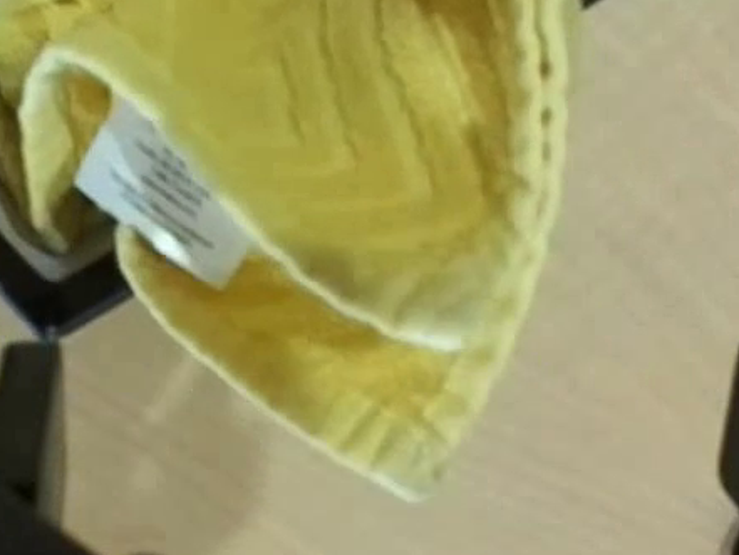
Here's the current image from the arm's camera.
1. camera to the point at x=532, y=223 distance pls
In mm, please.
Looks like 209 mm.
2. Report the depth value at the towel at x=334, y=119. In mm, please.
216 mm, roughly.
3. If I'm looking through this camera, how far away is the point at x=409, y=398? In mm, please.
About 218 mm.
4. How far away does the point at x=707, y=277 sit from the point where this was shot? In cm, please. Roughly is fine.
Close to 38 cm.
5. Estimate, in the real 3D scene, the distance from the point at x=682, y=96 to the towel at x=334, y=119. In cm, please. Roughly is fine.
Around 17 cm, point to point.
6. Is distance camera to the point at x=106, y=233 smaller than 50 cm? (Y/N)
Y
